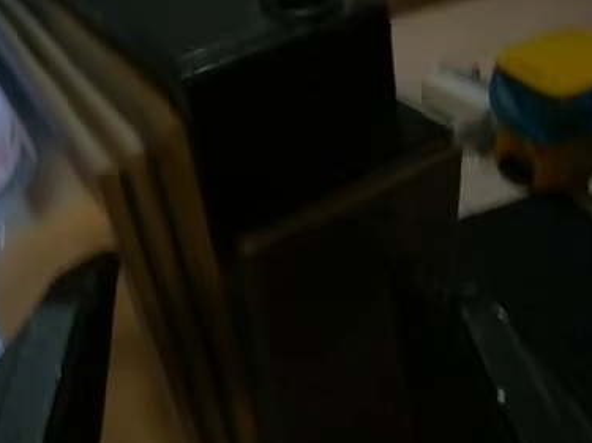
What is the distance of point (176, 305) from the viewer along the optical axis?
105mm

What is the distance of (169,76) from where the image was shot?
8.7cm

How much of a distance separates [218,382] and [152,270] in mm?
26

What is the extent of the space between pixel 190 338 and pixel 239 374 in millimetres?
11

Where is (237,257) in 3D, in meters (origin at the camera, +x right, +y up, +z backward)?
(-0.009, -0.006, -0.097)

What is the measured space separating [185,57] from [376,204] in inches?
1.48

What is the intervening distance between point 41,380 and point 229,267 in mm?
35

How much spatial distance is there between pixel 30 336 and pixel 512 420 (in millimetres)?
56

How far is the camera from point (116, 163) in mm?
90

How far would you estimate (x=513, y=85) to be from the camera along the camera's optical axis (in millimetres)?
1260

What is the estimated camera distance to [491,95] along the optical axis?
1328 mm

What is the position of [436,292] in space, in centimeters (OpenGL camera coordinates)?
(1.9, -1.0, -9.2)

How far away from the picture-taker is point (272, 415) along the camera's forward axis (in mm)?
119

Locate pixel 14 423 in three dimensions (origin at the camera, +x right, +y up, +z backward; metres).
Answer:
(-0.030, -0.022, -0.066)

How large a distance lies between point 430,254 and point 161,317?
0.046m

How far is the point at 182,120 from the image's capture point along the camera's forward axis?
86mm

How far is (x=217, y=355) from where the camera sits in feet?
0.360

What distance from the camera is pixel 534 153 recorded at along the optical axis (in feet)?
4.245
